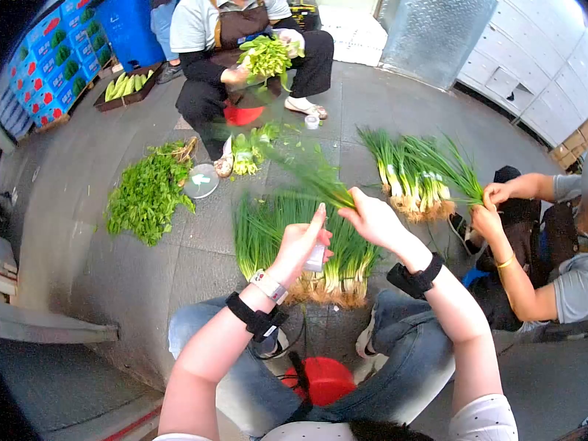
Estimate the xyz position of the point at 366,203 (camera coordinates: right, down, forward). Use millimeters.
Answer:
(112, -27, 340)

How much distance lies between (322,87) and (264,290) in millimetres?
999

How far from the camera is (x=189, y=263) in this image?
831mm

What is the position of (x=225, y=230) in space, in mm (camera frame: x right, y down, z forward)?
(-276, 41, 879)

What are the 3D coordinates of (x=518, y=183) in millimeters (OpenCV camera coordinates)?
(706, -126, 440)

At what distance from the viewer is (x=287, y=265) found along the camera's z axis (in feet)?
1.029

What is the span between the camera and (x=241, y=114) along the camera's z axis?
2.965 ft

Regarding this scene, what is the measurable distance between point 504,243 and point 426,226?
536 millimetres

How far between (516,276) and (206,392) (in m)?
0.661

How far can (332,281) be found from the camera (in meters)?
0.711

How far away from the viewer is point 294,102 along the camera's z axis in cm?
107.4

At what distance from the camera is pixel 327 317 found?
75.8cm

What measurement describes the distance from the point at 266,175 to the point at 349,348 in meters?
0.772

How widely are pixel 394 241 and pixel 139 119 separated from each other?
163.7 centimetres

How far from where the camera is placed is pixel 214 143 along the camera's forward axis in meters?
0.809

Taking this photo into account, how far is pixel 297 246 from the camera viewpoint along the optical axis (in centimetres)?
32.6

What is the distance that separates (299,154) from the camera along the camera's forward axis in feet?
3.337
